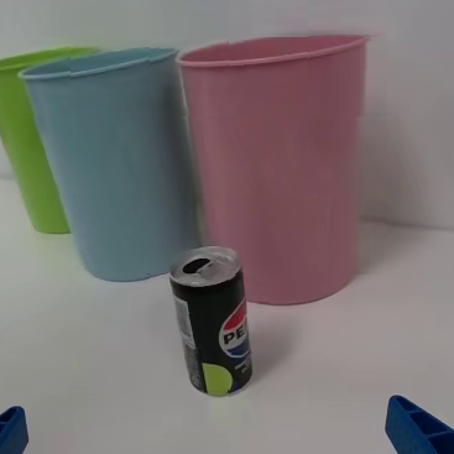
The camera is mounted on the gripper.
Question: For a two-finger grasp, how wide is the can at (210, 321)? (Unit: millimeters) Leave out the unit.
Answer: 50

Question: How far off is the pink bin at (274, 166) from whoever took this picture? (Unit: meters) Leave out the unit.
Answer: 0.40

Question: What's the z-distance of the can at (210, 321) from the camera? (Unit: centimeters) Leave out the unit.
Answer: 34

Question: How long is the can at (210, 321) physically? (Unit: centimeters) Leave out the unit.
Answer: 11

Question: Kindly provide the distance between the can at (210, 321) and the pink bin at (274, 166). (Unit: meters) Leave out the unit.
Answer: 0.14

